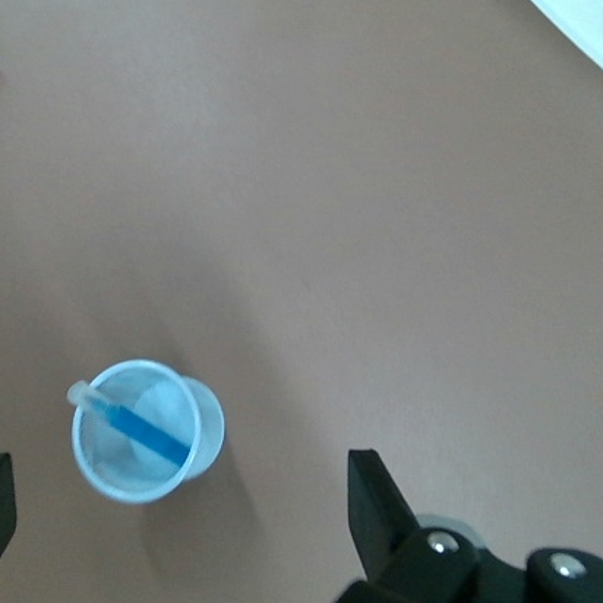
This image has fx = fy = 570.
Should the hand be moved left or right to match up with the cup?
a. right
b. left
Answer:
b.
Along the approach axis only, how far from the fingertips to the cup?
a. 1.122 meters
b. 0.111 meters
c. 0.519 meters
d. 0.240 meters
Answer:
d.
